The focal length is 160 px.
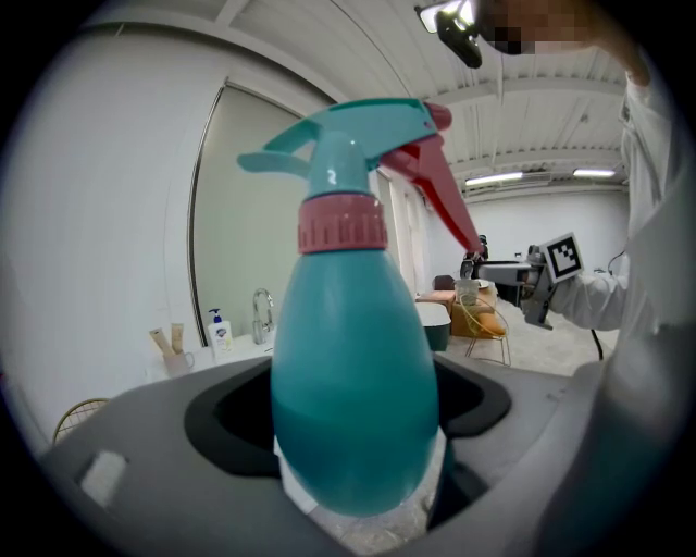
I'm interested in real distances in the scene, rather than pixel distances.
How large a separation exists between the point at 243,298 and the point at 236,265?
0.595ft

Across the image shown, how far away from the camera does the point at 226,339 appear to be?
0.535 m

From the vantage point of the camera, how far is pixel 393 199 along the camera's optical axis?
2.370 m

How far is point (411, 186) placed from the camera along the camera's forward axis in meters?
2.832

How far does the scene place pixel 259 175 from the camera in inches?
34.04

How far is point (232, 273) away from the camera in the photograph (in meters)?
0.764

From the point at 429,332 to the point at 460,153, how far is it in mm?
2819

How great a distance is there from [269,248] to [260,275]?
0.175 meters

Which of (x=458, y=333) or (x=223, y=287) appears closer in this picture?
(x=223, y=287)

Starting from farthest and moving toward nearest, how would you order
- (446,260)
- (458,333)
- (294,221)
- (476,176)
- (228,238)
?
(446,260) → (476,176) → (458,333) → (294,221) → (228,238)

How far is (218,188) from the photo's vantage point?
26.97 inches

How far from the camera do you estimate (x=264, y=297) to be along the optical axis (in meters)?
0.893

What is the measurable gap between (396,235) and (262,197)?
77.89 inches

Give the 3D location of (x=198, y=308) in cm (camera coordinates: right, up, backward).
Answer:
(-72.7, -15.1, -62.0)

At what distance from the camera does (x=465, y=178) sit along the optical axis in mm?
2356

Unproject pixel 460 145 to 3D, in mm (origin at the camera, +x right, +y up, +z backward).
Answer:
(1649, 1961, -1759)

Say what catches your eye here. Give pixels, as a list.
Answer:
- spray bottle (353, 370)

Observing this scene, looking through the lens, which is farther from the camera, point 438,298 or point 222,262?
point 438,298
